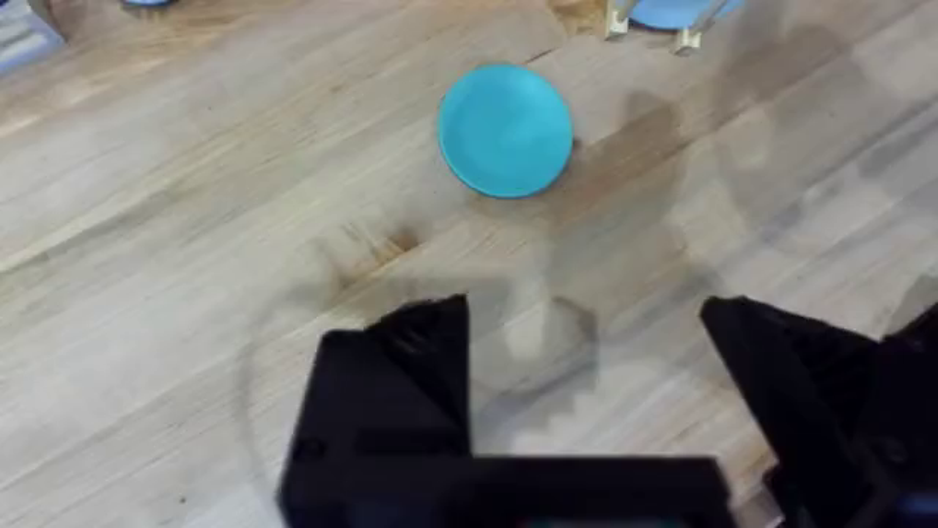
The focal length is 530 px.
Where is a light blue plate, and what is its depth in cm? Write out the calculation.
Location: (506, 123)
Edge pixels: (438, 131), (572, 131)
Apparent size = 572 - 438 = 134 px
Actual size ≈ 11.4 cm
Depth = focal length * actual size / apparent size = 530 * 11.4 / 134 = 45.1 cm
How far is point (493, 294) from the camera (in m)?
0.44
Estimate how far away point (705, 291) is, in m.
0.47
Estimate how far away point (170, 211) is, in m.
0.41
